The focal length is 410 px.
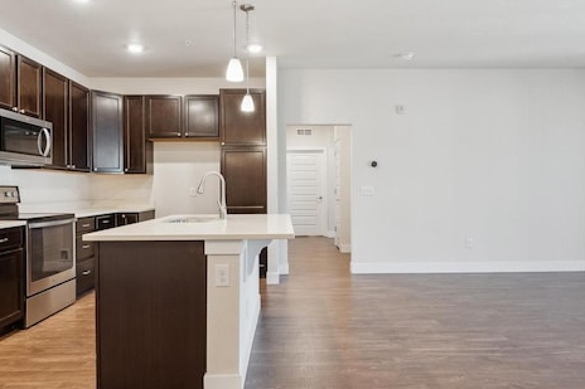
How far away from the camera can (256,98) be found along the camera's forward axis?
16.1 feet

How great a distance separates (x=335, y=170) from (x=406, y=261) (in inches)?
131

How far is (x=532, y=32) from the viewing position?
403 cm

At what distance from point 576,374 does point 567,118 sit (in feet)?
13.1

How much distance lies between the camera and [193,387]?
7.05ft

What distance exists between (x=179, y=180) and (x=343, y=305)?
2876 millimetres

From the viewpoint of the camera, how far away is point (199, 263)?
2156 mm

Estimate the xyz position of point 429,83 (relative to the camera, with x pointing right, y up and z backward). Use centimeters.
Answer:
(177, 144, -529)

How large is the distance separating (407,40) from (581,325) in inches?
119

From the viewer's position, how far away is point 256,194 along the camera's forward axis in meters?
4.83

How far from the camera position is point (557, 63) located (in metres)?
5.06

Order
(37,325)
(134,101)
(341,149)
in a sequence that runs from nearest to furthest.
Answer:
(37,325), (134,101), (341,149)

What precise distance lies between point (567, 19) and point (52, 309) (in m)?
5.34

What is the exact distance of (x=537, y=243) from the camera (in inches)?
209

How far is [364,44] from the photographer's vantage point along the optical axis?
14.2 ft

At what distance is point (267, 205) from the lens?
4.75m

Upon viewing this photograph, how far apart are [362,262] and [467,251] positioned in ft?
4.47

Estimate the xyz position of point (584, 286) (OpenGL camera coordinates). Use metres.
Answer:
(3.20, -1.01, -4.50)

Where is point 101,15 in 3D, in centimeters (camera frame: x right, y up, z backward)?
(-166, 155, -348)

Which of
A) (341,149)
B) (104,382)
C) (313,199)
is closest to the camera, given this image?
(104,382)

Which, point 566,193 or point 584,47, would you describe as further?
point 566,193

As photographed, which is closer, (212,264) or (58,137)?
(212,264)

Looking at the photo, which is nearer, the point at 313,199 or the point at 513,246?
the point at 513,246
